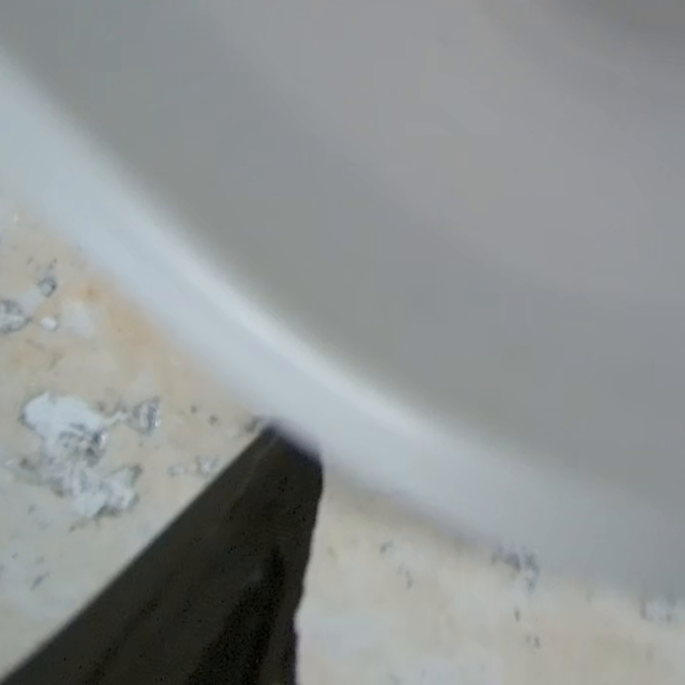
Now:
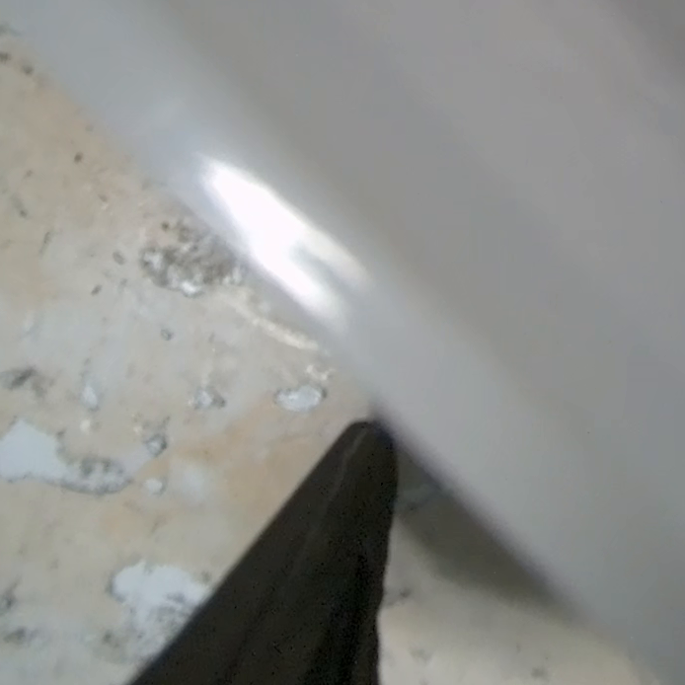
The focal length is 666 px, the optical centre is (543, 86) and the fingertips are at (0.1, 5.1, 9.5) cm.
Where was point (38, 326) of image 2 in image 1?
out of view
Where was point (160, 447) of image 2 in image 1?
[51, 288]
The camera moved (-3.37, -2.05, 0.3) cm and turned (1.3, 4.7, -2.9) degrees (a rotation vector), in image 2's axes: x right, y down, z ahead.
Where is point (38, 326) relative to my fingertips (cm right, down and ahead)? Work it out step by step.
In image 1: out of view, so can't triangulate
Estimated depth ≈ 9.3 cm
Right of the camera ≈ -7.1 cm
Down from the camera ≈ 3.2 cm
Offset = (right, down, depth) - fingertips = (-7.1, 3.2, 9.3) - (0.1, 5.1, 9.5) = (-7.2, -1.9, -0.2) cm
Between the fingers? no
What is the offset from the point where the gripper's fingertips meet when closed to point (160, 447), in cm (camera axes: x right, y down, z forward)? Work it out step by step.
In image 1: (51, 288)
Lens distortion: small
Without the rotation = (51, 288) rotated by (-1.3, -4.7, 2.9) degrees = (-54, 291)
Disparity in x = -54 - 160 = -214 px
Pixels from centre = -54 - 543 = -597 px
Depth = (focal length · move right - pixels from centre · move ahead) / disparity = (666 · (-3.37) - (-597) · 0.3) / (-214) = (-2244.42 - (-179.1)) / (-214) = -2065.32 / (-214) = 9.7 cm
Right of the camera ≈ -5.6 cm
Down from the camera ≈ 4.9 cm
Offset = (right, down, depth) - fingertips = (-5.6, 4.9, 9.7) - (0.1, 5.1, 9.5) = (-5.7, -0.2, 0.2) cm
Between the fingers? no
